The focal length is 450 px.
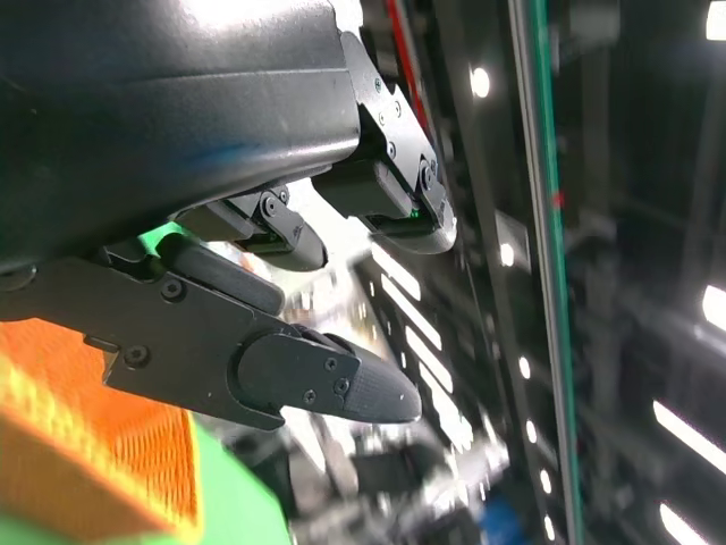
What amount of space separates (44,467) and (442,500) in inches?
107.43

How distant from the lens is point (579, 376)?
4.439m

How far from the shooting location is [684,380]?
3.194 m

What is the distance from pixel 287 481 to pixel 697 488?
359.4cm

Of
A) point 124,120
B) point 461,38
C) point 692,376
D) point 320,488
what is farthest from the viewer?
point 461,38

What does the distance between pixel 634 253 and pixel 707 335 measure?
68.2cm

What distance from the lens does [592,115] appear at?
9.443 ft

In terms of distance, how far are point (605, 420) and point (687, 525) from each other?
1.030 m

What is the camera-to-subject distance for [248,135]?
7.3cm

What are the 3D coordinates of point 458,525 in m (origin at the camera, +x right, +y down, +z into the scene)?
(0.576, 1.642, 2.876)

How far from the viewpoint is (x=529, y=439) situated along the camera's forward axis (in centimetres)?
555.7

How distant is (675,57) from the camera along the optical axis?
224.6cm

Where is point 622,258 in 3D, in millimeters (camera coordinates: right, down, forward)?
(1839, -110, 3223)

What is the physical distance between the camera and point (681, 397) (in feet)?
10.804

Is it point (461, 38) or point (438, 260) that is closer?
point (461, 38)

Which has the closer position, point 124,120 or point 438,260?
point 124,120

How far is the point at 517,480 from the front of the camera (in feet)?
20.686

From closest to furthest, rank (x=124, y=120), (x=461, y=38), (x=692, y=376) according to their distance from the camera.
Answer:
(x=124, y=120) → (x=692, y=376) → (x=461, y=38)

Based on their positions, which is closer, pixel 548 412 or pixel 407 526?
pixel 407 526

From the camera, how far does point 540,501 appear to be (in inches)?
236.90

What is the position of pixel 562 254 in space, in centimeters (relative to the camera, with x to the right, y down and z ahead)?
(156.7, -15.1, 362.6)

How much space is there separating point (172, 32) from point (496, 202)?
4320mm

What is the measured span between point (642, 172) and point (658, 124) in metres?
0.328
